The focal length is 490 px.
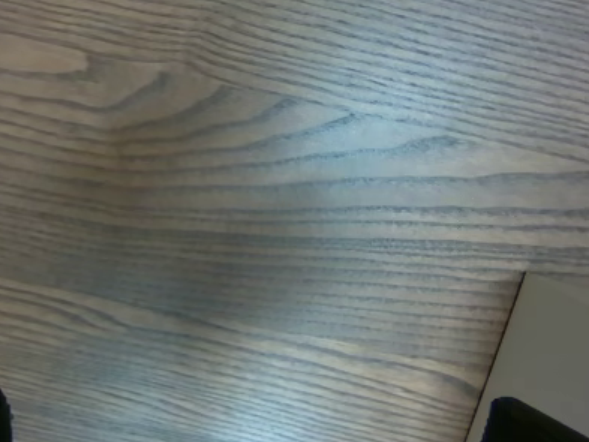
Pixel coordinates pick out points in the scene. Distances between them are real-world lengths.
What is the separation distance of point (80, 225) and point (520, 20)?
9.42 inches

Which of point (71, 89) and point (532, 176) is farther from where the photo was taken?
point (532, 176)

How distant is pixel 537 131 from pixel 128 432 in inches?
10.73

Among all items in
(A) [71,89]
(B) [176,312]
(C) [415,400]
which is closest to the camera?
(A) [71,89]

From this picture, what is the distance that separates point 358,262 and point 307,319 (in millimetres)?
41

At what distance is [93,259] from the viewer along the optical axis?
248mm

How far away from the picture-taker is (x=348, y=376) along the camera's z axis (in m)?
0.271

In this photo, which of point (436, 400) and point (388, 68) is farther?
point (436, 400)

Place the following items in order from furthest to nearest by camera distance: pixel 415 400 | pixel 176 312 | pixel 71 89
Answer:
1. pixel 415 400
2. pixel 176 312
3. pixel 71 89

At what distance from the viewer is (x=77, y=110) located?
23.4 centimetres

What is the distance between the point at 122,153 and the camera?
0.240 meters

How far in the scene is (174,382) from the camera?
26.3 centimetres

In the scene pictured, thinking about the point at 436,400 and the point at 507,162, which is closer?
the point at 507,162

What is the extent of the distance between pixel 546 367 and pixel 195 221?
0.182m

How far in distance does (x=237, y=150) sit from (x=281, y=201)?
0.111 ft

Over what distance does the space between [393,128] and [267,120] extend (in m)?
0.063

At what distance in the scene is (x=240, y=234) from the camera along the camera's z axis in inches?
9.91

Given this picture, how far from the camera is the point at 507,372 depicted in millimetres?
261

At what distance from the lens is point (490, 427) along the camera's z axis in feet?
0.317

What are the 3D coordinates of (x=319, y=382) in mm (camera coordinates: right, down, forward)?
(14, 90, 270)

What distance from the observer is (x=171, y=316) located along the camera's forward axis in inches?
10.10

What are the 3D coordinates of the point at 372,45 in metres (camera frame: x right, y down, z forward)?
(0.037, -0.084, 0.241)

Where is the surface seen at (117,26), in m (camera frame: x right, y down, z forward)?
(-0.085, -0.093, 0.229)
